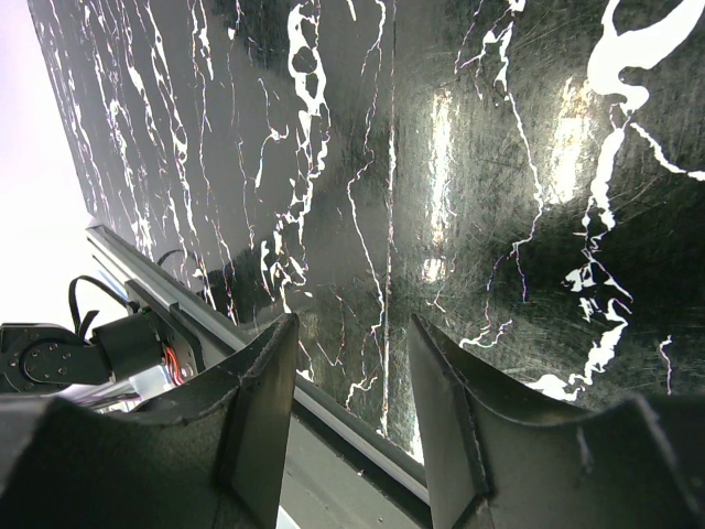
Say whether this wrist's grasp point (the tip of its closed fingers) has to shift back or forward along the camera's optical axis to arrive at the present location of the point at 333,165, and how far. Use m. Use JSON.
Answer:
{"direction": "forward", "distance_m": 0.043}

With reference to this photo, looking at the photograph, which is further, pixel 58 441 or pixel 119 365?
pixel 119 365

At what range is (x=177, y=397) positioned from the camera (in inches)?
3.18

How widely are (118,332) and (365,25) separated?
402mm

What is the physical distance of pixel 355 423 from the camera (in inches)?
9.76

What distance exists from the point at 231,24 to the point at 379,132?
0.11 m

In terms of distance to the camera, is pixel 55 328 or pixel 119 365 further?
pixel 119 365

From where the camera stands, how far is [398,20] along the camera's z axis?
0.14 metres

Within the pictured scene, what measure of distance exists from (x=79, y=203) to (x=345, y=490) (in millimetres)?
617

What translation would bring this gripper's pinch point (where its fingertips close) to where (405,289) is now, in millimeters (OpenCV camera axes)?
(22, -11, 33)

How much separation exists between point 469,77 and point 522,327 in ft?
0.27

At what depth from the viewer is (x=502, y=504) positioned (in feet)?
0.21

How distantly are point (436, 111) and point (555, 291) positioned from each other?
0.231ft

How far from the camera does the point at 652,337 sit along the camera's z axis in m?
0.12

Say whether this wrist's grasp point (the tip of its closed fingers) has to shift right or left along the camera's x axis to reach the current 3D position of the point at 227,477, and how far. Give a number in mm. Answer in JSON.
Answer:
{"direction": "left", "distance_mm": 19}

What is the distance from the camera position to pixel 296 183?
21.7 cm

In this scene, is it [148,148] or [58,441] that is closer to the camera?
[58,441]

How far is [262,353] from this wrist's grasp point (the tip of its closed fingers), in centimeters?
4.8

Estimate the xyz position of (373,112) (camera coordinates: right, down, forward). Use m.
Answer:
(0.007, -0.060, 0.166)

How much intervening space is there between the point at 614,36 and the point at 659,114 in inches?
0.85

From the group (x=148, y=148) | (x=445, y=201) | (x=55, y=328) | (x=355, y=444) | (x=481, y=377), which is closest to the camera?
(x=481, y=377)

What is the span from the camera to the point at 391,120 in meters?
0.16

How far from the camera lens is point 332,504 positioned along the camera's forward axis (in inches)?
11.55

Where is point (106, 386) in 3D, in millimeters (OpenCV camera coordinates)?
(-394, 184, 671)

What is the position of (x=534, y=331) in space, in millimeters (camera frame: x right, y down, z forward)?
(59, 21, 143)

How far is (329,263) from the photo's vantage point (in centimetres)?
21.6

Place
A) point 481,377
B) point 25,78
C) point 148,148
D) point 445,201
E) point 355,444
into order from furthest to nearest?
point 25,78, point 148,148, point 355,444, point 445,201, point 481,377
